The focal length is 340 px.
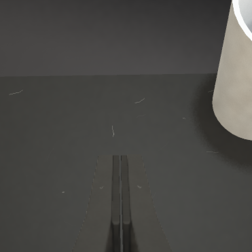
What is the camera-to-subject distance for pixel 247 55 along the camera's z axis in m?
0.180

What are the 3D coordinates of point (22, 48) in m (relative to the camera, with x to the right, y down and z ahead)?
(-0.096, -0.072, 0.307)

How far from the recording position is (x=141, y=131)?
0.269 metres

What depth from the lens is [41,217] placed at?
242 mm

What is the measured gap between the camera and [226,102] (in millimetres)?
239

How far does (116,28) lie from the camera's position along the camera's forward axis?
12.45 inches

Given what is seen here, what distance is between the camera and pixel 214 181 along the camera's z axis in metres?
0.252

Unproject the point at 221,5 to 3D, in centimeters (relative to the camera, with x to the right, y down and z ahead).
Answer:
(9.5, -11.9, 32.8)

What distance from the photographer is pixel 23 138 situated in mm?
267

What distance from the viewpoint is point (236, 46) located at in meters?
0.187

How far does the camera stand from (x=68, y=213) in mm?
243
